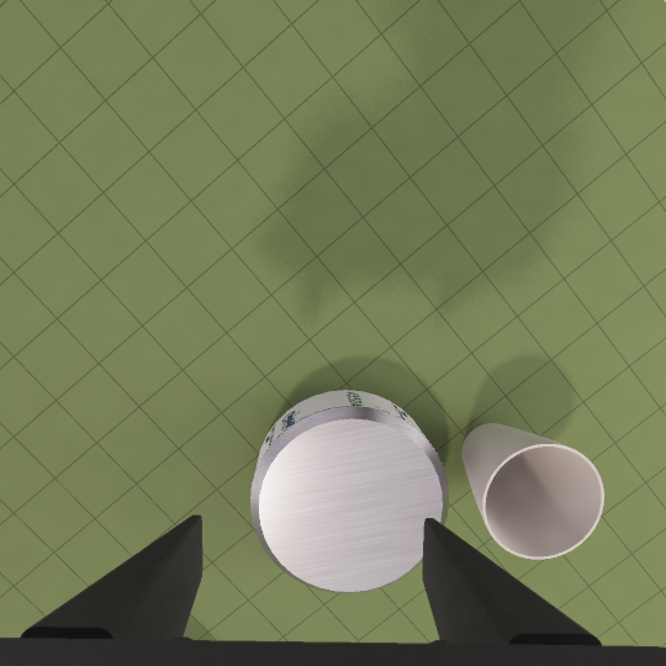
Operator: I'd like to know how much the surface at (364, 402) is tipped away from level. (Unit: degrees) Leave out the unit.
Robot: 89
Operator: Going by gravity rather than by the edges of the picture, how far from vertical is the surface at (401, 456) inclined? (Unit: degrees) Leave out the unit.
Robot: 90
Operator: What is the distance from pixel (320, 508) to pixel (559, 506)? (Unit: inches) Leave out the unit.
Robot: 4
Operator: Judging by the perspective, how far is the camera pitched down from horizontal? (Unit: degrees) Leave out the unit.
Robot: 81
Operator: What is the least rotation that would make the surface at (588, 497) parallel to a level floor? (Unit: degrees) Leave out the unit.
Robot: 82
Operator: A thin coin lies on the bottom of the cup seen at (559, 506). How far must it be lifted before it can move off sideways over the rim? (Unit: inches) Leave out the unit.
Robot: 2
